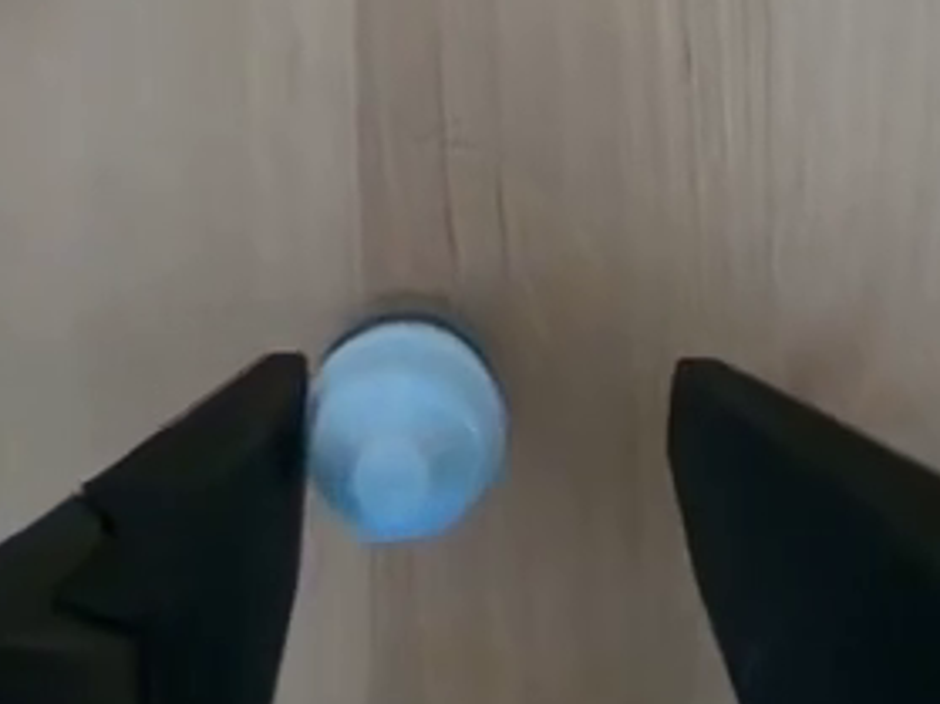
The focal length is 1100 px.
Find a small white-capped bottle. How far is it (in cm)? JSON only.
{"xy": [405, 429], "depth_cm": 9.0}
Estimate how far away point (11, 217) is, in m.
0.133
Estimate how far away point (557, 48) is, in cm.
12.5
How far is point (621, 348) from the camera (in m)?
0.125
